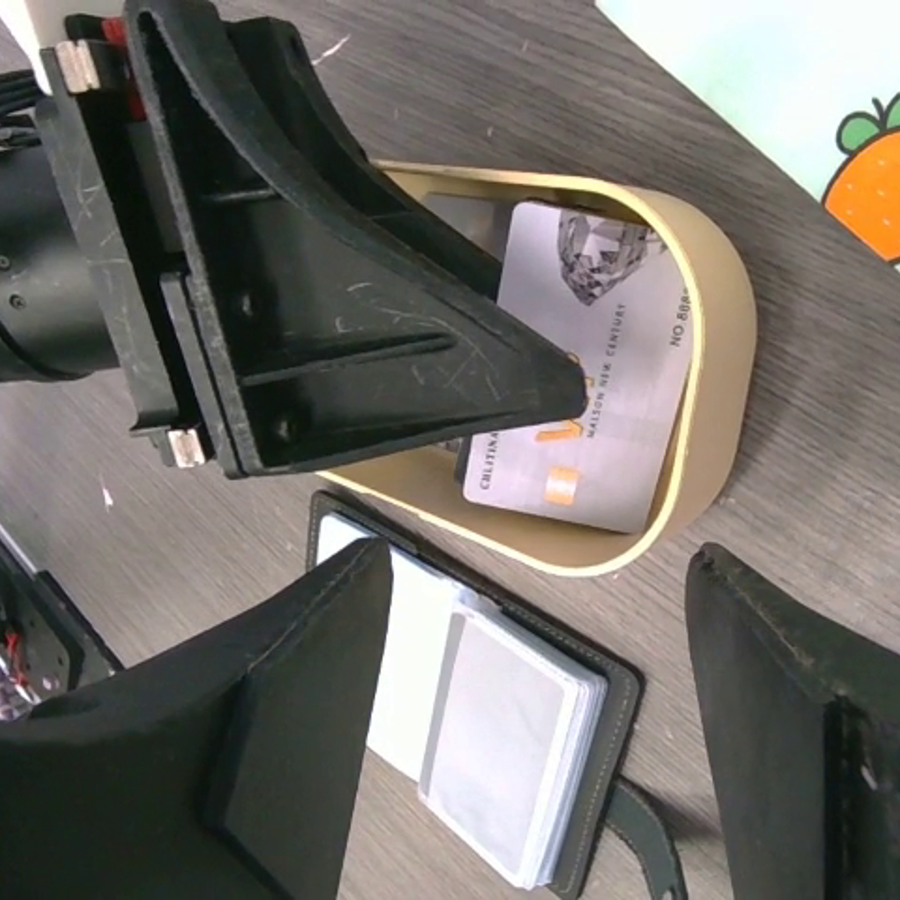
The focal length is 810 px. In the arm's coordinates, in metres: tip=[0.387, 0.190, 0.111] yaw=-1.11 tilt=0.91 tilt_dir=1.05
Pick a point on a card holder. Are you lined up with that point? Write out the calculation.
Card holder: at (610, 801)
Spot straight below the gripper: (689, 498)
Gap right in the image ≈ -0.042 m
Gap up in the image ≈ -0.116 m
Image right, in the arm's axes = (cos(yaw), sin(yaw)) = (cos(-1.11), sin(-1.11)) = (0.445, -0.896)
Image up, in the arm's axes = (-sin(yaw), cos(yaw)) = (0.896, 0.445)
Move = gap right × image right + gap up × image up = -0.042 × (0.445, -0.896) + (-0.116) × (0.896, 0.445) = (-0.123, -0.014) m
New position = tip + move = (0.387, 0.190) + (-0.123, -0.014) = (0.264, 0.176) m
Length of the move = √((-0.123)² + (-0.014)²) = 0.124 m
Lined up (within 0.02 m)? 0.124 ≥ 0.02, so no
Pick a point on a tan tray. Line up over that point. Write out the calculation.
Tan tray: at (578, 552)
Spot straight below the gripper: (689, 498)
Gap right in the image ≈ -0.033 m
Gap up in the image ≈ -0.020 m
Image right, in the arm's axes = (cos(yaw), sin(yaw)) = (cos(-1.11), sin(-1.11)) = (0.445, -0.896)
Image up, in the arm's axes = (-sin(yaw), cos(yaw)) = (0.896, 0.445)
Move = gap right × image right + gap up × image up = -0.033 × (0.445, -0.896) + (-0.020) × (0.896, 0.445) = (-0.033, 0.021) m
New position = tip + move = (0.387, 0.190) + (-0.033, 0.021) = (0.354, 0.211) m
Length of the move = √((-0.033)² + 0.021²) = 0.039 m
Lined up already (within 0.02 m)? 0.039 ≥ 0.02, so no
